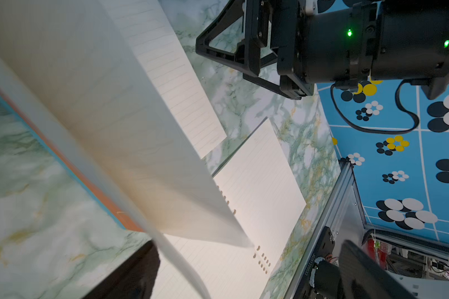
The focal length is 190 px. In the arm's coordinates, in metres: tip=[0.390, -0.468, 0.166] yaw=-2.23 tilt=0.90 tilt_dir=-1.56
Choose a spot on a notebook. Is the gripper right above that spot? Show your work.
Notebook: pixel (255, 181)
Spot straight below the gripper: (149, 200)
Gap right in the picture ~ 0.164 m
Gap up in the picture ~ 0.003 m
Picture right, in the arm's axes = (cos(yaw), sin(yaw)) = (cos(-2.23), sin(-2.23)) = (-0.612, -0.790)
Picture up, in the arm's axes = (-sin(yaw), cos(yaw)) = (0.790, -0.612)
Move = gap right * picture right + gap up * picture up = 0.164 * (-0.612, -0.790) + 0.003 * (0.790, -0.612) = (-0.098, -0.131) m
New position = tip + move = (0.390, -0.468) + (-0.098, -0.131) = (0.292, -0.599) m
Distance to move = sqrt((-0.098)**2 + (-0.131)**2) = 0.164 m
Lined up (within 0.02 m)? 0.164 >= 0.02, so no
